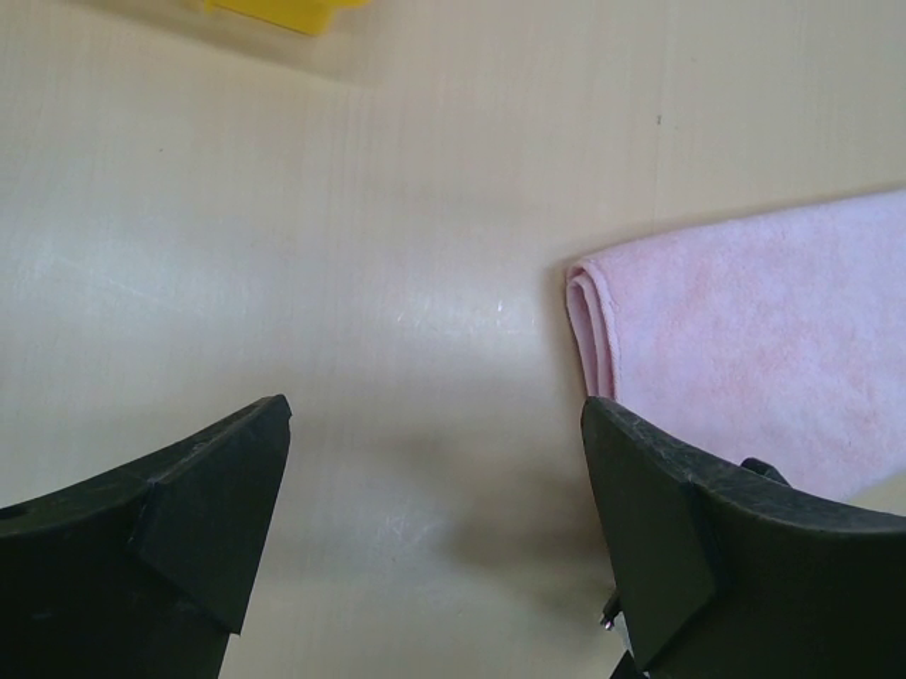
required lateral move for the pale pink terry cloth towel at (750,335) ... right
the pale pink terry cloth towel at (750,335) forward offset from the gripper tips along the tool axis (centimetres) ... 13.2
